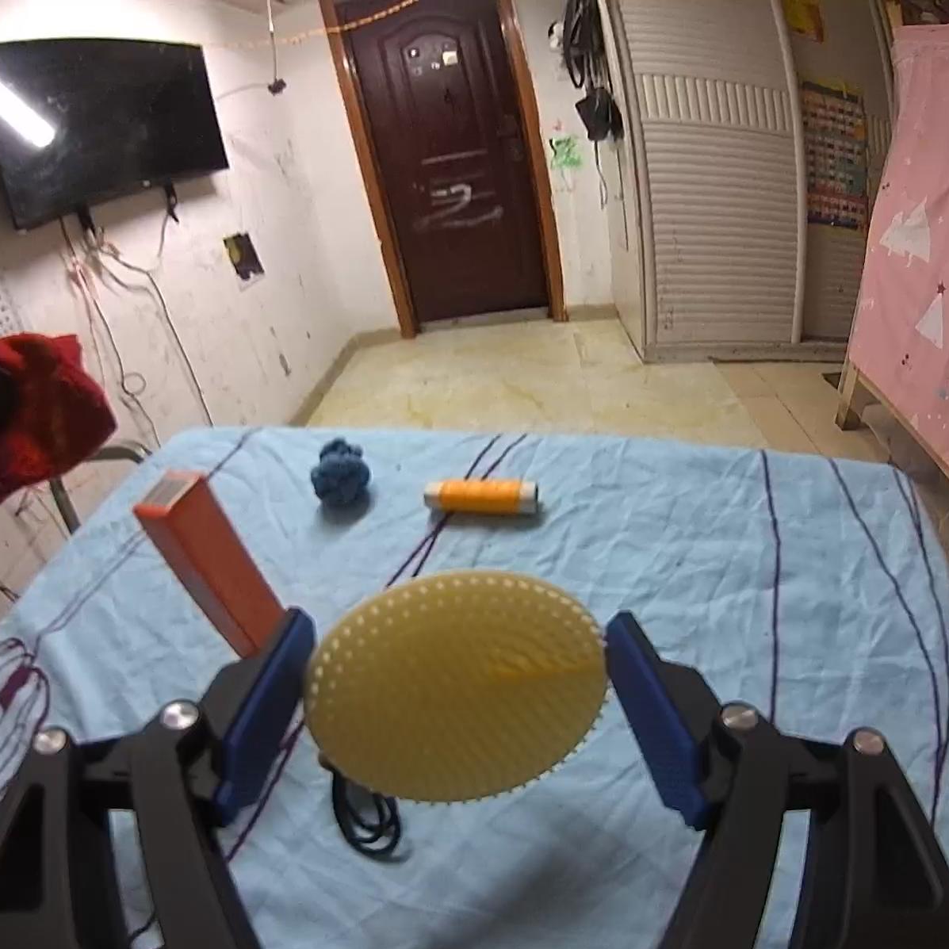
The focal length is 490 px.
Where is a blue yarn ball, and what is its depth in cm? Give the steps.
Pixel: (339, 479)
Edges: (312, 485), (366, 464)
Size in the image = sqrt((366 - 312)^2 + (485 - 464)^2) = 58 px
True size ≈ 3.3 cm
Depth = focal length * true size / size in the image = 490 * 3.3 / 58 = 27.9 cm
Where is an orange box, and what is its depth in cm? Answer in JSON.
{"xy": [213, 572], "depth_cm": 16.4}
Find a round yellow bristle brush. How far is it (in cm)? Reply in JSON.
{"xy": [457, 689], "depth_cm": 10.5}
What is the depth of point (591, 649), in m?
0.112
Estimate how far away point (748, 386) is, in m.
1.678
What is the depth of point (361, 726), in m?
0.101
